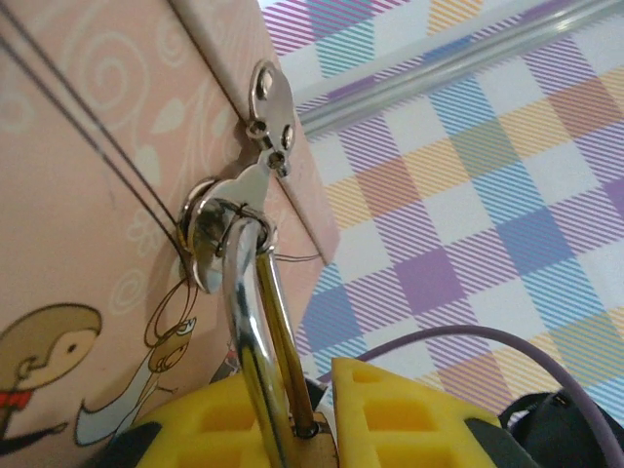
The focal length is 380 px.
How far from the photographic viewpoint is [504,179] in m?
0.635

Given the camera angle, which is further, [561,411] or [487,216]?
[487,216]

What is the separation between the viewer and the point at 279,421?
0.199 ft

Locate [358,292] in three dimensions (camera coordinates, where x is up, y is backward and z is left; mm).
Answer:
(-95, -640, -87)

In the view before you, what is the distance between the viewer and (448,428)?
0.061m

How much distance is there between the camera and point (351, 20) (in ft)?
1.740

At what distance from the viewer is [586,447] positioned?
0.185m

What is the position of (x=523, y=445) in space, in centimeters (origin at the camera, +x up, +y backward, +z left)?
(-11.3, -20.3, -11.6)

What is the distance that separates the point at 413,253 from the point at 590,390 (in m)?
0.314

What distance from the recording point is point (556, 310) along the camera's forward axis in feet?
1.893

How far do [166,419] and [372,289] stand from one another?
591 millimetres

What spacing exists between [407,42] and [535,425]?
1.901 feet

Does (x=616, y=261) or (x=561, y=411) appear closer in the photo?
(x=561, y=411)

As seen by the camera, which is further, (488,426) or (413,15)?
(413,15)

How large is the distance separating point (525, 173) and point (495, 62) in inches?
8.33

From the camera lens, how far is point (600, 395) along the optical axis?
0.543m

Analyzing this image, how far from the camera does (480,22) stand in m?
0.624

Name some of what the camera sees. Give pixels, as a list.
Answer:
- brass padlock (314,447)
- pink tin (89,194)
